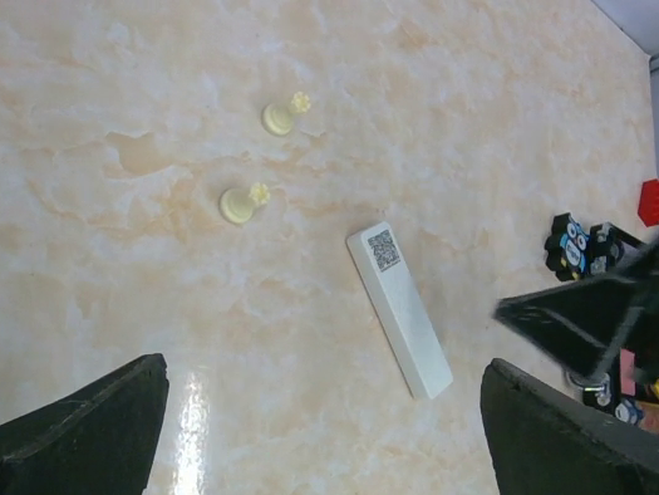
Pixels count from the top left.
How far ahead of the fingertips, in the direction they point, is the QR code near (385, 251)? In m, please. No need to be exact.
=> Estimated 0.24 metres.
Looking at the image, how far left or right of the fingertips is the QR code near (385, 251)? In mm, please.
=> That's 54 millimetres right.
